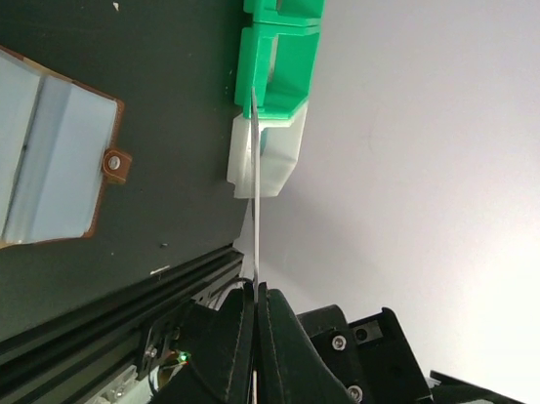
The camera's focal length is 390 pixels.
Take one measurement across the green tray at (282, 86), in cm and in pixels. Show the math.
Real span: about 11.8 cm
Edge pixels: (271, 118), (282, 25)
Span in the image = sqrt((282 - 271)^2 + (118 - 25)^2) = 94 px
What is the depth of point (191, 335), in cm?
48.3
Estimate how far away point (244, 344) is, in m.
0.066
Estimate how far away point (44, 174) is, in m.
0.220
